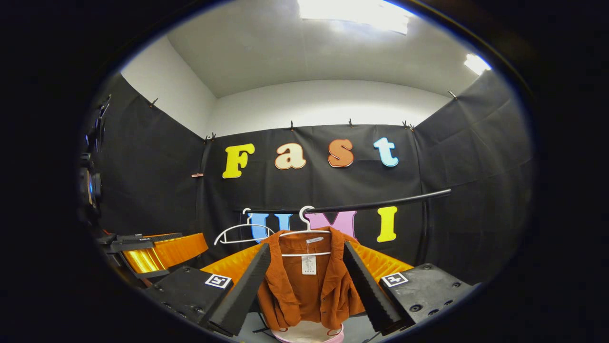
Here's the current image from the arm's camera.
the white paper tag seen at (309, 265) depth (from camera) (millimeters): 439
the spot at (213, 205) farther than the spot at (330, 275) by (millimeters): 631
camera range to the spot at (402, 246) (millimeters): 852
